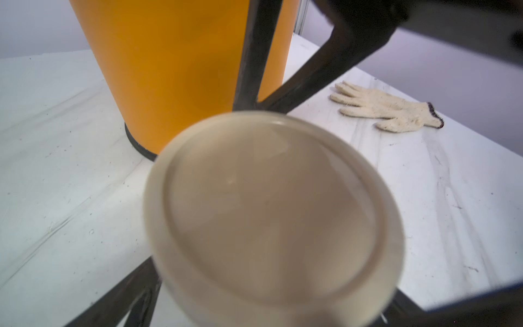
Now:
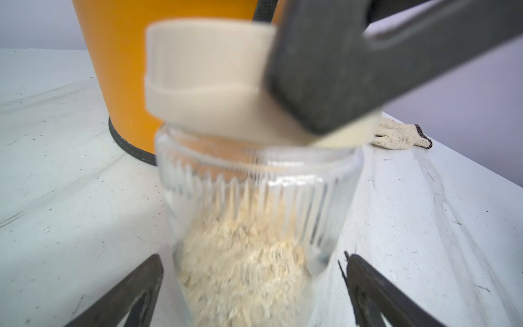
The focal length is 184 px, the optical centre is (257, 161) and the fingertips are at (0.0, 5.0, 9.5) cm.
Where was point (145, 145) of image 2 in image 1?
[159, 150]
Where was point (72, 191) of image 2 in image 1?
[105, 197]
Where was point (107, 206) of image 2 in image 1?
[135, 209]
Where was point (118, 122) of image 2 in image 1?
[132, 126]
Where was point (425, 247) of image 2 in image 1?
[421, 232]
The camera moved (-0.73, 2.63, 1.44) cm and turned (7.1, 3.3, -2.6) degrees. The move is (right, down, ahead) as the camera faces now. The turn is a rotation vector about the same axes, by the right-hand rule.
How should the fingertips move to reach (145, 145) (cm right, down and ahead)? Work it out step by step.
Match in image 1: (159, 150)
Lens distortion: small
With the camera's turn undone = (159, 150) rotated by (-7.1, -3.3, 2.6) degrees = (145, 168)
Parallax in y = 168 - 145 = 23 px
Pixels from centre = 168 - 161 = 7 px
Depth = (focal length × move down - pixels from centre × move ahead) / parallax = (184 × 2.63 - 7 × 1.44) / 23 = (483.92 - 10.08) / 23 = 473.84 / 23 = 20.6 cm
Right of the camera ≈ -12.6 cm
Down from the camera ≈ -1.6 cm
Offset = (right, down, depth) - fingertips = (-12.6, -1.6, 20.6) - (0.0, 5.0, 9.5) = (-12.6, -6.6, 11.1) cm
If I closed now, would that point be between the fingertips? no
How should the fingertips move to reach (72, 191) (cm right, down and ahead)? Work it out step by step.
Match in image 1: (105, 197)
Lens distortion: small
With the camera's turn undone = (105, 197) rotated by (-7.1, -3.3, 2.6) degrees = (79, 216)
Parallax in y = 216 - 191 = 25 px
Pixels from centre = 216 - 161 = 55 px
Depth = (focal length × move down - pixels from centre × move ahead) / parallax = (184 × 2.63 - 55 × 1.44) / 25 = (483.92 - 79.2) / 25 = 404.72 / 25 = 16.2 cm
Right of the camera ≈ -16.4 cm
Down from the camera ≈ 2.5 cm
Offset = (right, down, depth) - fingertips = (-16.4, 2.5, 16.2) - (0.0, 5.0, 9.5) = (-16.4, -2.5, 6.7) cm
If I closed now, would that point be between the fingertips? no
